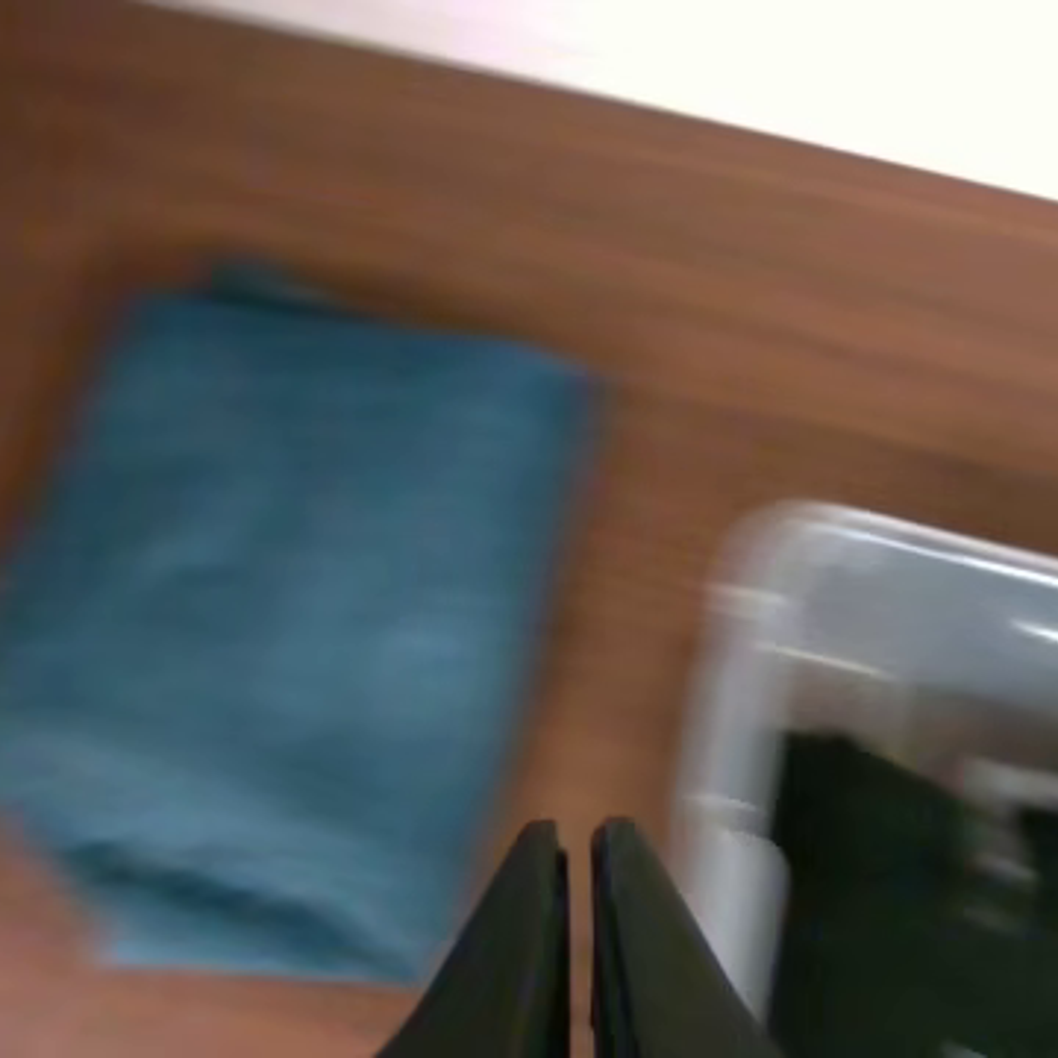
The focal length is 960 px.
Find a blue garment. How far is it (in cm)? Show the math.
Pixel: (224, 695)
Opposite edges: (144, 962), (334, 308)
Size in pixels = √((334 − 144)² + (962 − 308)²) = 681 px
Actual size ≈ 25.1 cm
Distance = focal length × actual size / size in pixels = 960 × 25.1 / 681 = 35.4 cm
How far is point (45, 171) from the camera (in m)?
0.443
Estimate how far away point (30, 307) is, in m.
0.424
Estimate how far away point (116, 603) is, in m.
0.335
